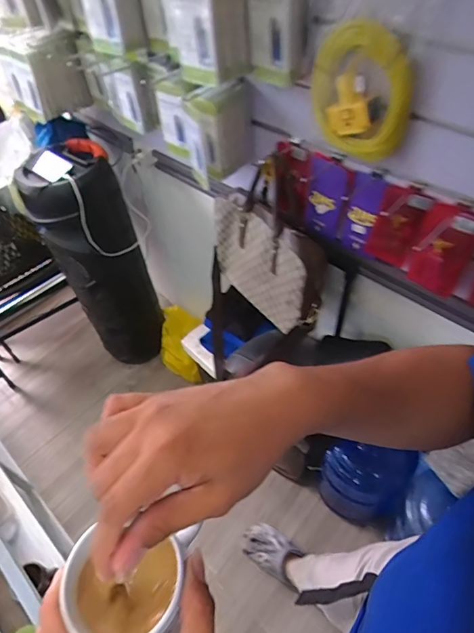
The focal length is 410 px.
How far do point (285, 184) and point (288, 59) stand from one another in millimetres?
235

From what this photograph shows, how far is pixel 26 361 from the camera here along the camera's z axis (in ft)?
5.893

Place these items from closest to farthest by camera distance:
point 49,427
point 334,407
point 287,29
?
point 334,407 → point 287,29 → point 49,427

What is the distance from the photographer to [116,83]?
94.9cm

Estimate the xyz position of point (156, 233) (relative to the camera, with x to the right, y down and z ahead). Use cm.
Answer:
(-29.6, -30.3, 149.1)

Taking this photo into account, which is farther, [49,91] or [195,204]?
[195,204]

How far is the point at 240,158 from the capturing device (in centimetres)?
91.7

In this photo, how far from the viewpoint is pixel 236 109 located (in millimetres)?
831

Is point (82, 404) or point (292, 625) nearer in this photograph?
point (292, 625)

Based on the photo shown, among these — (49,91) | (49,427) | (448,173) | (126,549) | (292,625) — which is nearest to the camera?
(126,549)

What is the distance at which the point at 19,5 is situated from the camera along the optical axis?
0.889 metres

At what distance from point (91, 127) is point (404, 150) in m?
1.034

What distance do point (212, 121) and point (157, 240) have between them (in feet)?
2.607

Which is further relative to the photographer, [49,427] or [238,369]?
[49,427]

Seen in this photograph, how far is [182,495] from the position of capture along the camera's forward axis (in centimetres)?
23.8

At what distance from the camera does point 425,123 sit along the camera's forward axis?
2.071 feet

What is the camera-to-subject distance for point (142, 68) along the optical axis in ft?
2.878

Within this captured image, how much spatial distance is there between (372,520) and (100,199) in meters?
1.260

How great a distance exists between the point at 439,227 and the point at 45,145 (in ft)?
3.527

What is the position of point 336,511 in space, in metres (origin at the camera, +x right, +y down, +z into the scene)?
(0.317, 0.617, 1.293)

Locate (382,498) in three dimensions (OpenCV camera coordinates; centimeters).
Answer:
(40.0, 50.1, 112.4)

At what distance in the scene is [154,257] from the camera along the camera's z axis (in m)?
1.637

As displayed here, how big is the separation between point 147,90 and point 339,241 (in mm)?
550
